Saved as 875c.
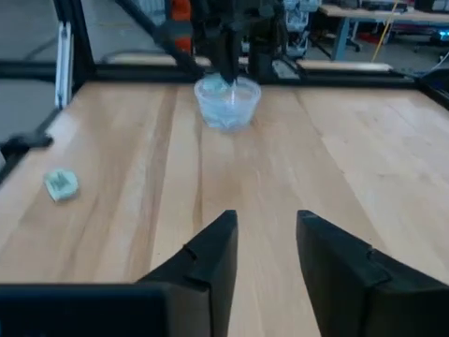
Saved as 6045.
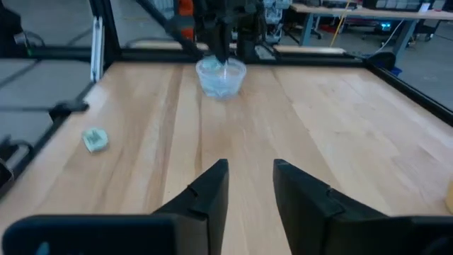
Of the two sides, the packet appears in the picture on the left.
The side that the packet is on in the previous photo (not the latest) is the left.
